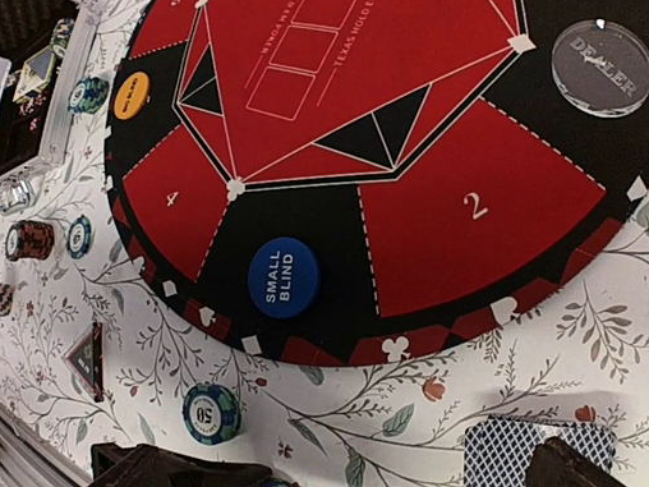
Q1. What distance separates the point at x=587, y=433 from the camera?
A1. 15.6 cm

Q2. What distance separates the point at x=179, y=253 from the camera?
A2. 30.4 cm

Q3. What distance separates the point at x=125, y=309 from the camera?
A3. 32.5 cm

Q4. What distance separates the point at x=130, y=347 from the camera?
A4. 31.6 cm

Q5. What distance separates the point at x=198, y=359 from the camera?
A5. 28.3 cm

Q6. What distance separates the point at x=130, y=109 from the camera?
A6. 36.2 cm

